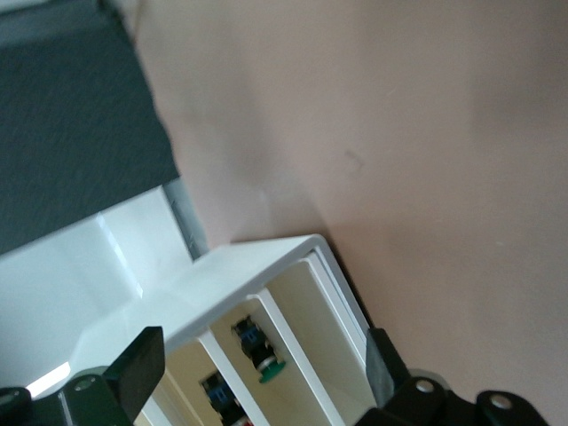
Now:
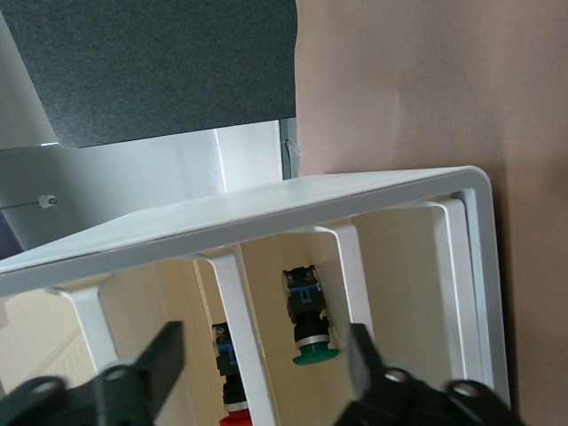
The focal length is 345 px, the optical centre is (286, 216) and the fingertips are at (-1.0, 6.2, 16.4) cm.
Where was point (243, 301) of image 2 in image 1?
[224, 355]
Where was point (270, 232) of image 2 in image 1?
[225, 310]
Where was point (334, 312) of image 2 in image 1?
[272, 339]
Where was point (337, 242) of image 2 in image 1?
[260, 300]
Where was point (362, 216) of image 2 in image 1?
[269, 281]
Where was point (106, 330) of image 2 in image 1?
[162, 414]
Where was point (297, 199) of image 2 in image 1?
[230, 283]
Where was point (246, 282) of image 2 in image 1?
[220, 343]
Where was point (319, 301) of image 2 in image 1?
[261, 336]
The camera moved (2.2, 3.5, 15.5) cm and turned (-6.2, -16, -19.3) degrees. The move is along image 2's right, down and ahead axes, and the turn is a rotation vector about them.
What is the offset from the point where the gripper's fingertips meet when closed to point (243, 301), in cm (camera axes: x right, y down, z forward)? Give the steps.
In image 1: (224, 355)
Lens distortion: small
With the camera's turn undone = (224, 355) rotated by (6.2, 16, 19.3) degrees = (286, 300)
Parallax in x = 286 - 243 = 43 px
Pixels from centre = 286 - 286 = 0 px
Depth = (focal length · move right - pixels from centre · move ahead) / parallax = (345 · 2.2 - 0 · 15.5) / 43 = (759 - 0) / 43 = 759 / 43 = 17.7 cm
Right of the camera = (x - centre x) · depth / focal length = (243 - 286) · 17.7 / 345 = -2.2 cm
Down from the camera = (y - centre y) · depth / focal length = (301 - 216) · 17.7 / 345 = 4.4 cm
From the fingertips = (right, down, depth) - fingertips = (-2.2, 4.4, 17.7) - (-1.0, 6.2, 16.4) = (-1.2, -1.8, 1.3) cm
Between the fingers? maybe
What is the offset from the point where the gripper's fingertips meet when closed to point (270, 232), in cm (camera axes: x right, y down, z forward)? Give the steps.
In image 1: (225, 310)
Lens distortion: small
With the camera's turn undone = (225, 310) rotated by (6.2, 16, 19.3) degrees = (300, 261)
Parallax in x = 300 - 270 = 30 px
Pixels from centre = 300 - 286 = 14 px
Depth = (focal length · move right - pixels from centre · move ahead) / parallax = (345 · 2.2 - 14 · 15.5) / 30 = (759 - 217) / 30 = 542 / 30 = 18.1 cm
Right of the camera = (x - centre x) · depth / focal length = (270 - 286) · 18.1 / 345 = -0.8 cm
Down from the camera = (y - centre y) · depth / focal length = (232 - 216) · 18.1 / 345 = 0.8 cm
From the fingertips = (right, down, depth) - fingertips = (-0.8, 0.8, 18.1) - (-1.0, 6.2, 16.4) = (0.2, -5.4, 1.7) cm
Between the fingers? no
